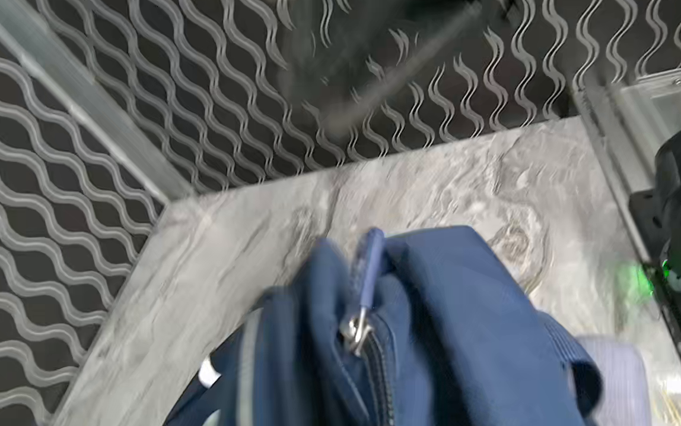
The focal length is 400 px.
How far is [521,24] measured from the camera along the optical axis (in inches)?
19.86

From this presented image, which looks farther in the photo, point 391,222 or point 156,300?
point 156,300

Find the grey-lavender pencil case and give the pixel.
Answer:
(614, 379)

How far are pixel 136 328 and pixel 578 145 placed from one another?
0.651m

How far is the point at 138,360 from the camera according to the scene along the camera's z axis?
56.3 cm

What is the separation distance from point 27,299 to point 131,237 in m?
0.170

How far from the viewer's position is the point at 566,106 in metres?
0.541

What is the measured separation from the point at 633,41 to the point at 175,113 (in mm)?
702

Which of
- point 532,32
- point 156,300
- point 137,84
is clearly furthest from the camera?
point 137,84

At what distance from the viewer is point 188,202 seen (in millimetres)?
768

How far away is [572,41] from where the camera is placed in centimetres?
50.6

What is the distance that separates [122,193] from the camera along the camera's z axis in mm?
732

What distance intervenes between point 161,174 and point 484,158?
1.892ft

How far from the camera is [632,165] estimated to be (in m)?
0.435

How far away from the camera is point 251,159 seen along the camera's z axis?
30.08 inches

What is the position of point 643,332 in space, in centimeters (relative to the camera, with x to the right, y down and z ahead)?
(28.1, 10.3, 32.5)

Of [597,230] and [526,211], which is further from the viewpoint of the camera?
[526,211]

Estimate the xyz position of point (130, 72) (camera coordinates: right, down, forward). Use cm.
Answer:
(-31.5, -20.0, 68.2)
